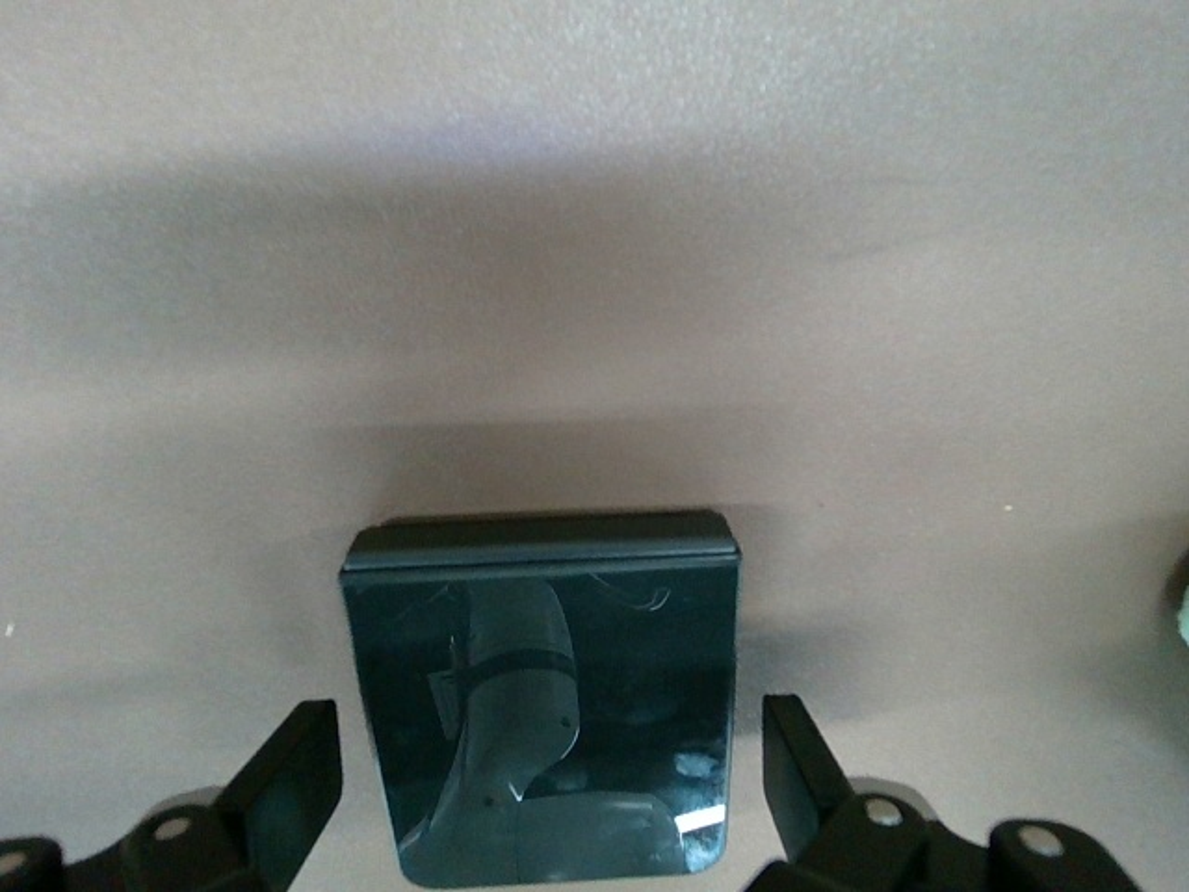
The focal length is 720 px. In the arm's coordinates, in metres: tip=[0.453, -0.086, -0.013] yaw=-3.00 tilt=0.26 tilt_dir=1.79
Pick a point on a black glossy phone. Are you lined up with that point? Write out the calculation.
Black glossy phone: pixel (541, 697)
Where the gripper would land: (551, 710)
Gap right in the picture ≈ -0.001 m
Gap up in the picture ≈ 0.022 m
Picture right, in the arm's axes = (cos(yaw), sin(yaw)) = (cos(-3.00), sin(-3.00)) = (-0.990, -0.141)
Picture up, in the arm's axes = (-sin(yaw), cos(yaw)) = (0.141, -0.990)
Move = gap right * picture right + gap up * picture up = -0.001 * (-0.990, -0.141) + 0.022 * (0.141, -0.990) = (0.004, -0.022) m
New position = tip + move = (0.453, -0.086) + (0.004, -0.022) = (0.457, -0.108) m
Length of the move = sqrt(0.004^2 + (-0.022)^2) = 0.022 m
Lined up (within 0.02 m)? 0.022 >= 0.02, so no
